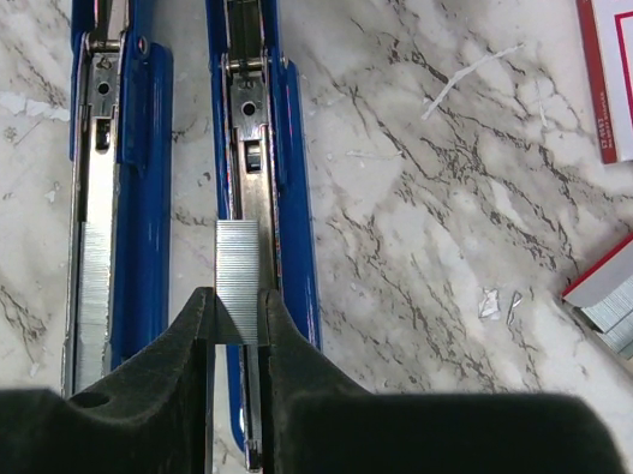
**What is the depth value of the spot at (25, 361)?**
204mm.

**The spot at (436, 71): less than 400mm from camera? Return a boolean.**
True

**Guess how far the spot at (161, 149) is from the lens.**
191mm.

**So how far is the spot at (25, 361) from the spot at (507, 376)?**
190mm.

**Would you say the spot at (71, 348) sits under 340mm away from the camera? Return a boolean.**
True

